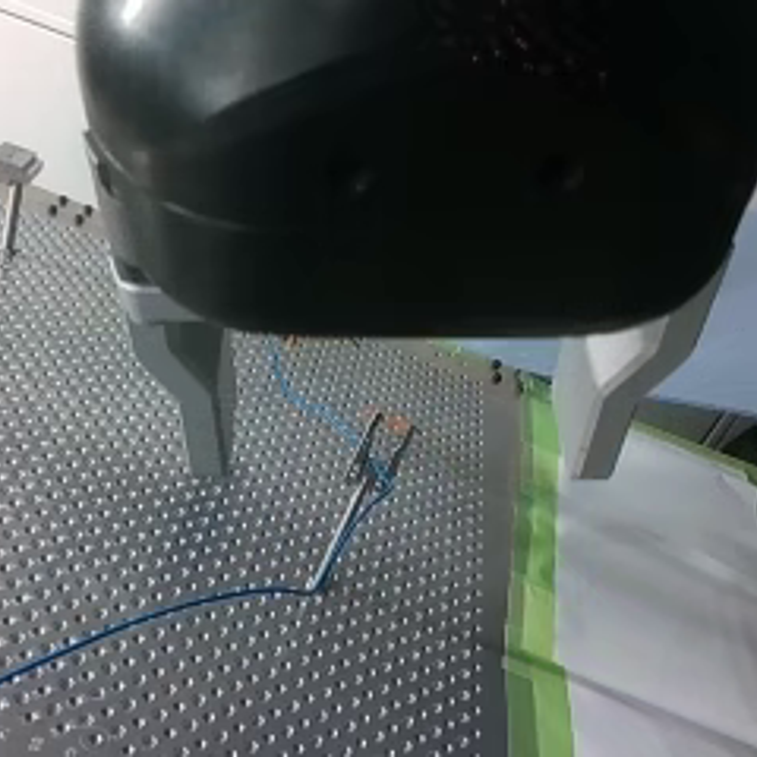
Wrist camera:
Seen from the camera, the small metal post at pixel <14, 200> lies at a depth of 927 mm.
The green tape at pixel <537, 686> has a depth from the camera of 722 mm.
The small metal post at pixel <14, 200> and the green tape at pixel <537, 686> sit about 650 mm from each other.
